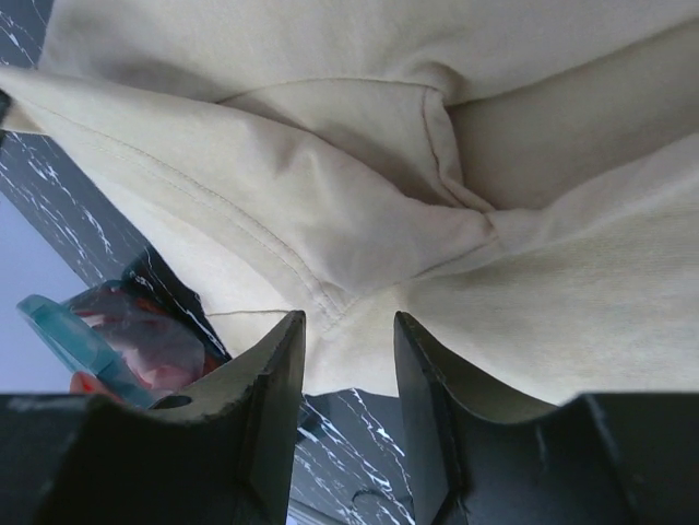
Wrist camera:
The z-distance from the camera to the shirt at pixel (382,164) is 13.6 cm.
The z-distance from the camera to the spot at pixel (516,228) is 11.7 cm.
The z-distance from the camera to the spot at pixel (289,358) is 11.2 cm.
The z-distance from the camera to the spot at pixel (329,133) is 14.3 cm.
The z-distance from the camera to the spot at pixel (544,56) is 9.5 cm.
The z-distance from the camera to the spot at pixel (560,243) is 11.5 cm.
